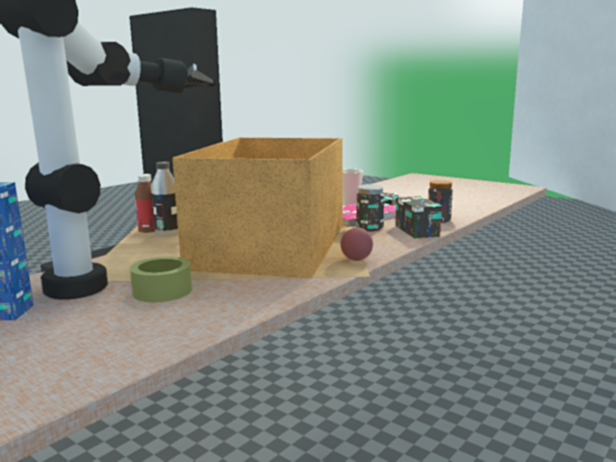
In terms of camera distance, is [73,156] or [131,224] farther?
[131,224]

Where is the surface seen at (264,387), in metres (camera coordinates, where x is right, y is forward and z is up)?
(-0.158, 2.046, -0.565)

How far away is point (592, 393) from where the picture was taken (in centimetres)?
198.0

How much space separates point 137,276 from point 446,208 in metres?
0.804

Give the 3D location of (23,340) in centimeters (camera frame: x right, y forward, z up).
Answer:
(-41.0, 81.6, -15.7)

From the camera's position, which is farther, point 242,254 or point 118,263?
point 118,263

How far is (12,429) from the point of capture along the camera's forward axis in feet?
1.989

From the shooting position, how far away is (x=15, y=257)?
0.886 metres

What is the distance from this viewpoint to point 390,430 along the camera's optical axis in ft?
5.857

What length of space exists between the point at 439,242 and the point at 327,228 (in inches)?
11.25

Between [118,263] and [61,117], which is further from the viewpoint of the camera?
[118,263]

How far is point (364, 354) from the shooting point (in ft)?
7.472

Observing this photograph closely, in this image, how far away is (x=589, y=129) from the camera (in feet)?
15.931

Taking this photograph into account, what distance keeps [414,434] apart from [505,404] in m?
0.374

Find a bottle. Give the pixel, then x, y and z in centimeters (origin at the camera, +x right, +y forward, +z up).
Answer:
(144, 204), at (-39.3, 136.3, 6.4)

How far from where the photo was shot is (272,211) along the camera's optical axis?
1.033 m

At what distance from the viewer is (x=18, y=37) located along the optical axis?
903mm

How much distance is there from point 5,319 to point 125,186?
5.350m
